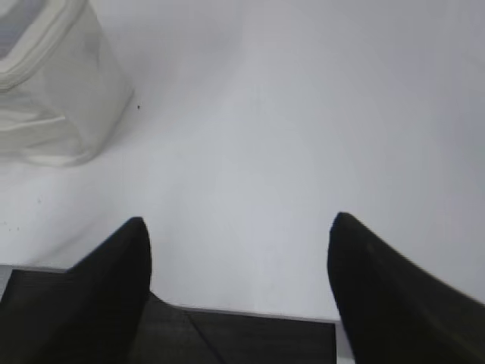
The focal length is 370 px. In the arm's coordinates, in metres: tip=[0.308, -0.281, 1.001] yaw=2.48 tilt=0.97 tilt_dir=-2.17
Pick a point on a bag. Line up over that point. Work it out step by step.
Bag: at (54, 91)
Where the gripper would land: (261, 336)
Error right in the picture ≈ -0.169 m
Error up in the picture ≈ 0.188 m
Picture right, in the arm's axes = (cos(yaw), sin(yaw)) = (cos(2.48), sin(2.48)) = (-0.789, 0.614)
Picture up, in the arm's axes = (-sin(yaw), cos(yaw)) = (-0.614, -0.789)
Move = error right · picture right + error up · picture up = -0.169 · (-0.789, 0.614) + 0.188 · (-0.614, -0.789) = (0.018, -0.252) m
Goal = tip + move = (0.308, -0.281) + (0.018, -0.252) = (0.326, -0.533) m
Distance to move = √(0.018² + (-0.252)²) = 0.253 m
Lined up before moving (within 0.02 m)? 0.253 ≥ 0.02, so no
